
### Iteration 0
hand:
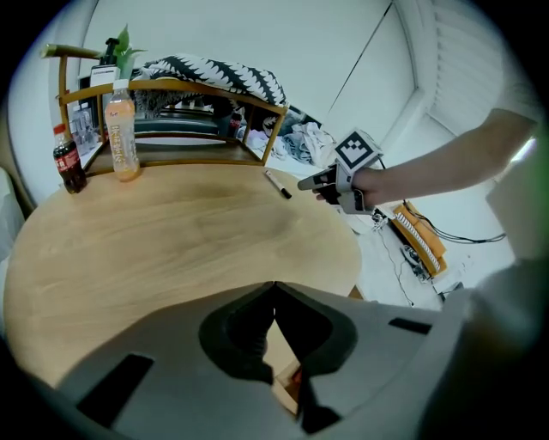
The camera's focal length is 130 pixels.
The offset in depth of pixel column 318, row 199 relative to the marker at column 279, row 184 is -92 mm.

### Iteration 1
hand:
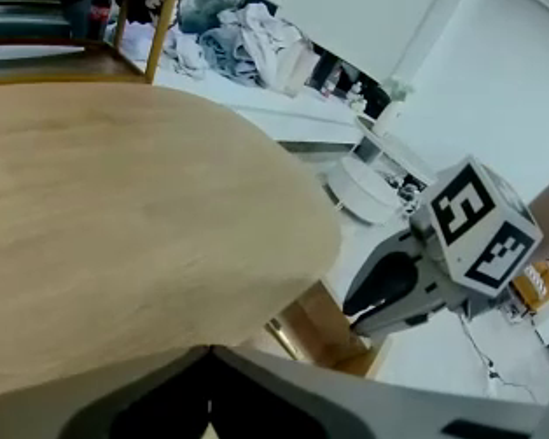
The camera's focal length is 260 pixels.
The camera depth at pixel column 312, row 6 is 1208 mm.
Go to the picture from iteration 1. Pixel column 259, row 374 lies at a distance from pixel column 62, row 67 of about 687 mm.
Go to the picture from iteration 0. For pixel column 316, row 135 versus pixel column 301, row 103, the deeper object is pixel column 316, row 135.
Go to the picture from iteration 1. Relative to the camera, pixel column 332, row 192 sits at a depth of 1629 mm.
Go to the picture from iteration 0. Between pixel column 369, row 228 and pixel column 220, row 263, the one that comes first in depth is pixel column 220, row 263.
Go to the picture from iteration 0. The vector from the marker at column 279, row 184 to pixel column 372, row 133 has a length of 2128 mm.
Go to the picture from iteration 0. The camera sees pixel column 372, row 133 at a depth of 1455 mm.
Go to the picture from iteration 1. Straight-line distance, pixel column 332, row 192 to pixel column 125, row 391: 1633 mm.
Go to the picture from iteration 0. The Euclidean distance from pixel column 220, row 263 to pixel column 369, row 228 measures 1641 mm.
